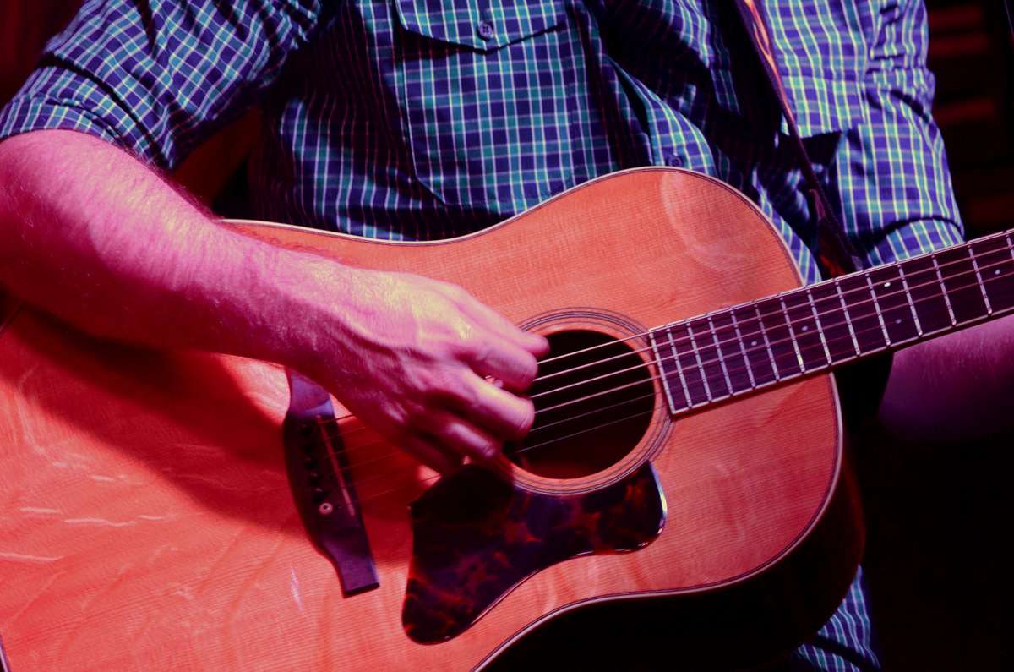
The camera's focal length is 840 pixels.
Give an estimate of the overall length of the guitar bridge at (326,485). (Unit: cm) 13.8
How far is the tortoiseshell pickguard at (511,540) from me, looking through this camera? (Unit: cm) 50.8
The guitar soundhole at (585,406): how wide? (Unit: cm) 10.4
